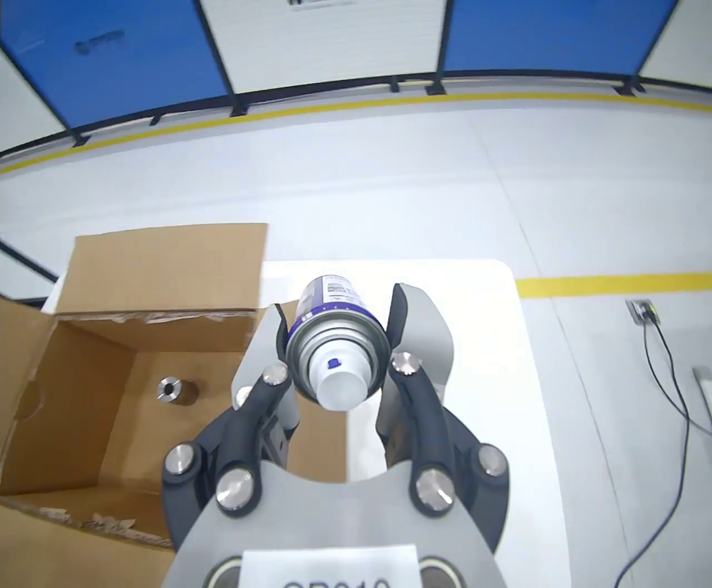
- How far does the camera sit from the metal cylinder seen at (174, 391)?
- Approximately 39cm.
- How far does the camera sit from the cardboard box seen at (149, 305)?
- Approximately 32cm.
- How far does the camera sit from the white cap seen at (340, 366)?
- Approximately 9cm.
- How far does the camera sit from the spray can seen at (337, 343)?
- Approximately 10cm.
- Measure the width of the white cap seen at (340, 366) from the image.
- Approximately 2cm.
